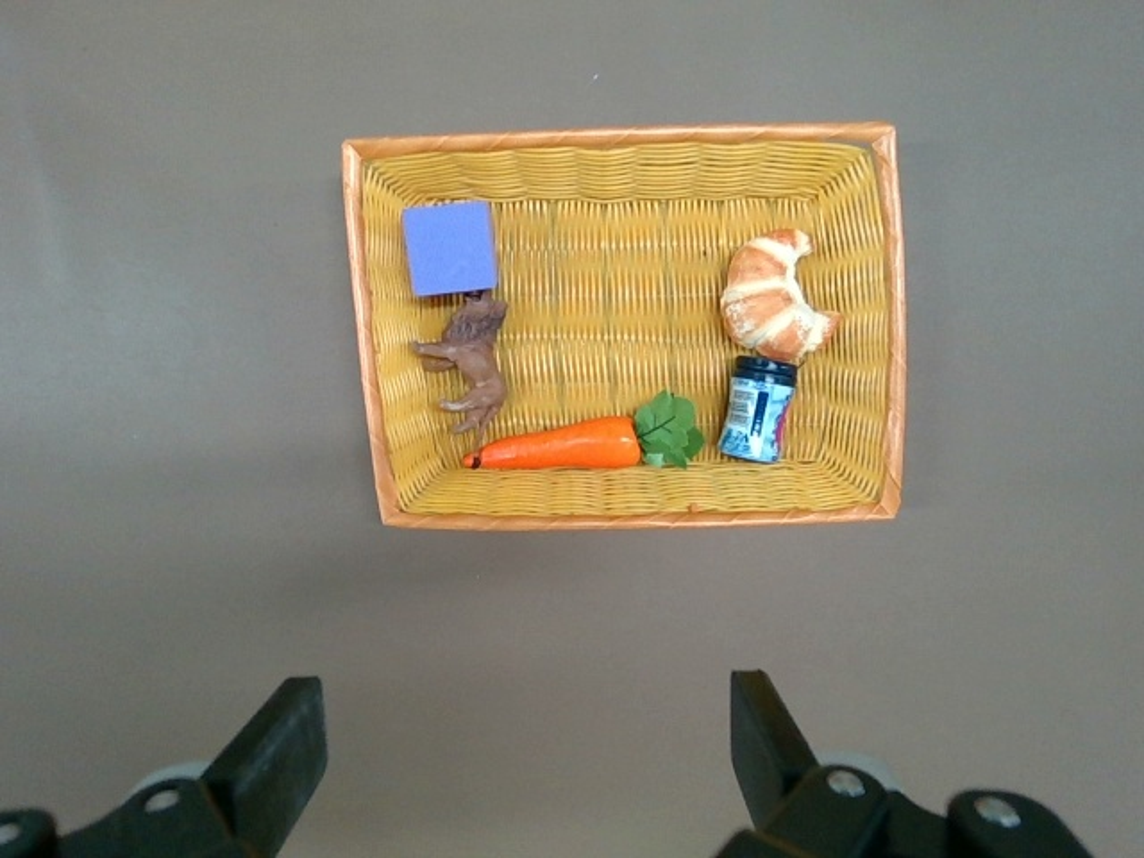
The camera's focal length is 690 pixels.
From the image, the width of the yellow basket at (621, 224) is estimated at 39 cm.
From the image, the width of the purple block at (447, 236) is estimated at 6 cm.
